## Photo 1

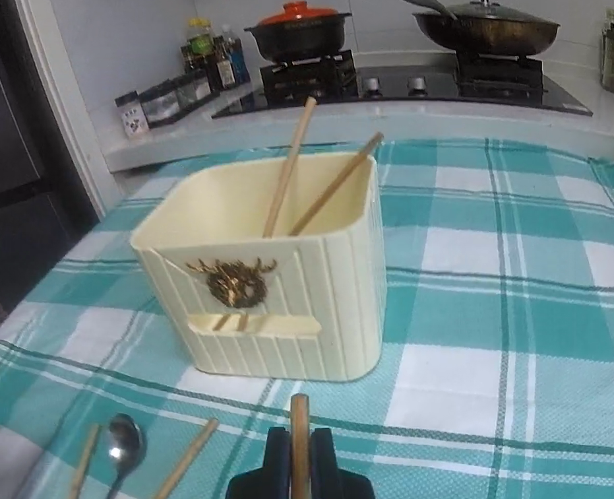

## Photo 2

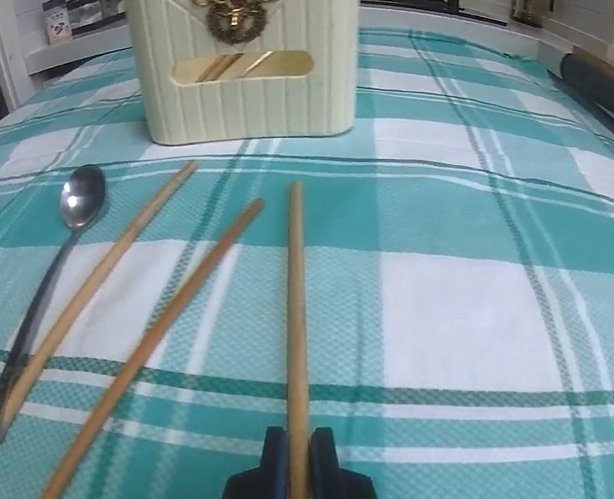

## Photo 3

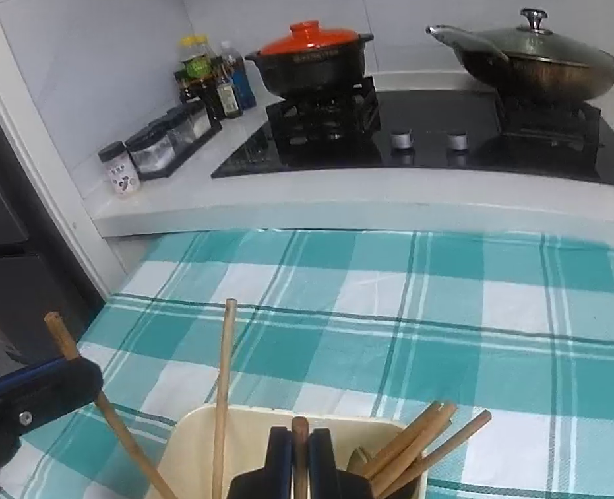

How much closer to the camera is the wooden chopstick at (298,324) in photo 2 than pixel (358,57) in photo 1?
92.4 cm.
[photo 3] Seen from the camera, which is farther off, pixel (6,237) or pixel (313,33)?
Pixel (6,237).
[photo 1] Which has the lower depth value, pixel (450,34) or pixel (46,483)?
Pixel (46,483).
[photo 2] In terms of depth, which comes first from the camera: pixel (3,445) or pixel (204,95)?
Pixel (3,445).
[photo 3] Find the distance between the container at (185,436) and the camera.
23.2 cm.
